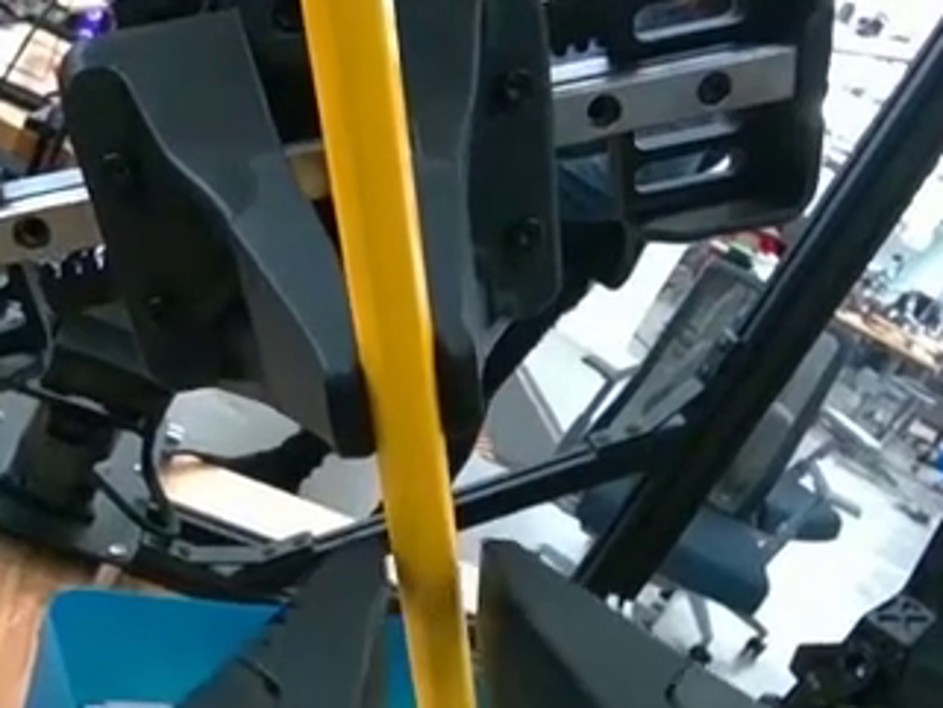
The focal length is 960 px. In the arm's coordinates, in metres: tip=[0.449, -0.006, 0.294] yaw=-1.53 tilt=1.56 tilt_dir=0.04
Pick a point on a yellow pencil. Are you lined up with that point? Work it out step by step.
Yellow pencil: pixel (398, 389)
Spot straight below the gripper: (447, 588)
Gap right in the picture ≈ -0.015 m
Gap up in the picture ≈ 0.005 m
Picture right, in the arm's axes = (cos(yaw), sin(yaw)) = (cos(-1.53), sin(-1.53)) = (0.041, -0.999)
Picture up, in the arm's axes = (-sin(yaw), cos(yaw)) = (0.999, 0.041)
Move = gap right × picture right + gap up × picture up = -0.015 × (0.041, -0.999) + 0.005 × (0.999, 0.041) = (0.004, 0.015) m
Target = tip + move = (0.449, -0.006) + (0.004, 0.015) = (0.453, 0.009) m
Distance to move = √(0.004² + 0.015²) = 0.016 m
Lined up (within 0.02 m)? 0.016 < 0.02, so yes
